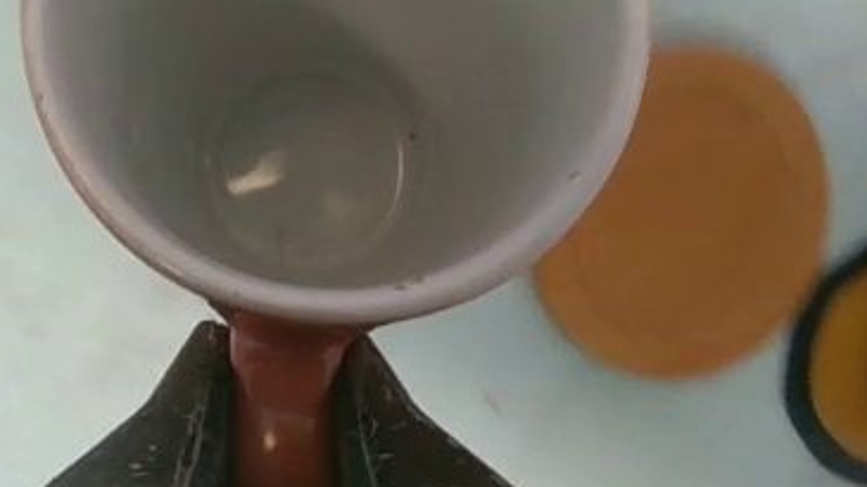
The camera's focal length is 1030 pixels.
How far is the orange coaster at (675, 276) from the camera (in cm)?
28.3
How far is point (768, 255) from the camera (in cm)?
28.2
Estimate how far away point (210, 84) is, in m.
0.160
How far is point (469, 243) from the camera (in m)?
0.116
